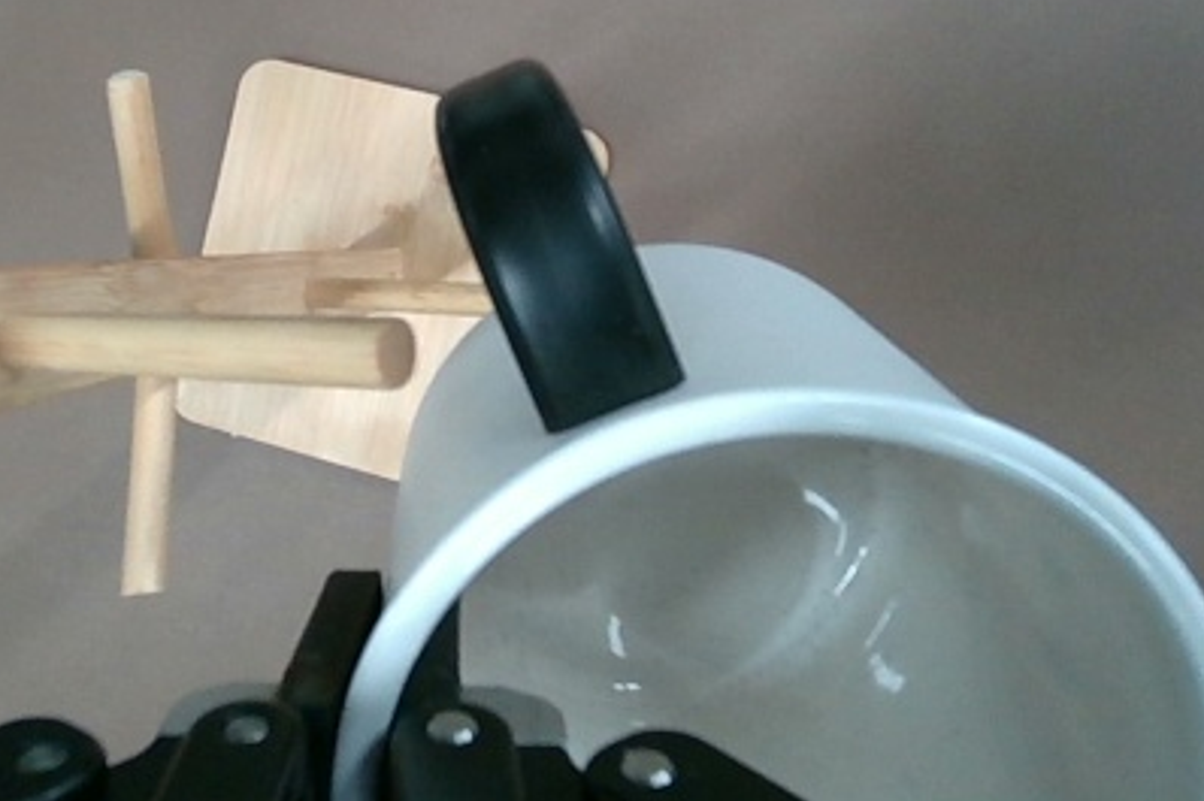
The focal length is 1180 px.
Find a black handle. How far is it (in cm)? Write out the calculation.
Position in the image: (552, 246)
Opposite edges: (482, 76), (616, 406)
Apparent span = √((616 − 482)² + (406 − 76)²) = 356 px
Physical span ≈ 3.8 cm
Distance = focal length × physical span / apparent span = 1180 × 3.8 / 356 = 12.6 cm
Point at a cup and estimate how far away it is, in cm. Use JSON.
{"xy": [700, 509], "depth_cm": 20.2}
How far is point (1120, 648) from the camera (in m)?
0.138
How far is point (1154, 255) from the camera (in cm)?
44.6
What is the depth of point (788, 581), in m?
0.200
